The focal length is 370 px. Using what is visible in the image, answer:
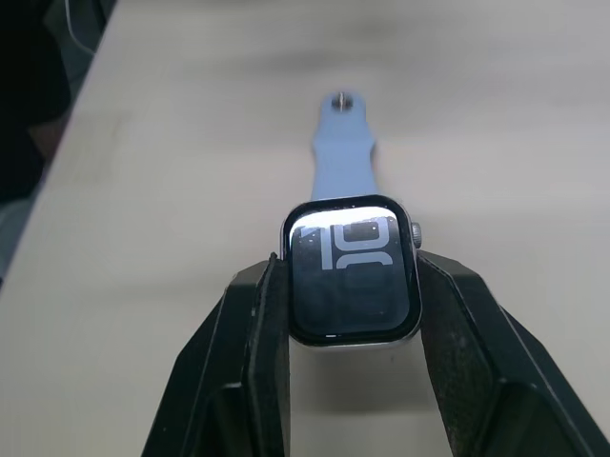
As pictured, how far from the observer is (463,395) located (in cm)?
6.7

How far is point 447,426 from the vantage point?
0.078 meters

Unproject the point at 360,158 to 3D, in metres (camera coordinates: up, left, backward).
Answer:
(0.026, -0.022, -0.149)

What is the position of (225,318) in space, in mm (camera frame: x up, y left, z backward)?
(-17, 14, -68)

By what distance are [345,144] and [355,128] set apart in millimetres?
12

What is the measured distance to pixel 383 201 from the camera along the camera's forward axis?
102mm

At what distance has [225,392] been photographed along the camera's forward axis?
0.057 m

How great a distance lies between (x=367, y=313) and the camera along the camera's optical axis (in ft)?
0.292

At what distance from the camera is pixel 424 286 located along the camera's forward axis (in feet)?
0.298

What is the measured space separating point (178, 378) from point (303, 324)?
3.6 centimetres

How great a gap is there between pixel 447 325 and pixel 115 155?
0.533 feet

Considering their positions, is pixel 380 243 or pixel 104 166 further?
pixel 104 166

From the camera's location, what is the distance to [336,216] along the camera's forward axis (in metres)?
0.102

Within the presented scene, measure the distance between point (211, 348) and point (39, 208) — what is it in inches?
5.62

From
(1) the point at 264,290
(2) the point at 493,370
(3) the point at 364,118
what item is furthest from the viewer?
(3) the point at 364,118

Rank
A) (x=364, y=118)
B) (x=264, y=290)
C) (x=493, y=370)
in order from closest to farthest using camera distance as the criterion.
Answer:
(x=493, y=370) → (x=264, y=290) → (x=364, y=118)

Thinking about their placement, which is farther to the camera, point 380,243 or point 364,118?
point 364,118

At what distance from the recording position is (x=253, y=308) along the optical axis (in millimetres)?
70

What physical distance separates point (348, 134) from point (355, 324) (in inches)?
3.69

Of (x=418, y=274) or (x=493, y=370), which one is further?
(x=418, y=274)

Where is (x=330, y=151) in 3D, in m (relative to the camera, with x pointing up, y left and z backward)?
(0.029, -0.011, -0.153)

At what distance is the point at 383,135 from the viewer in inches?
6.57
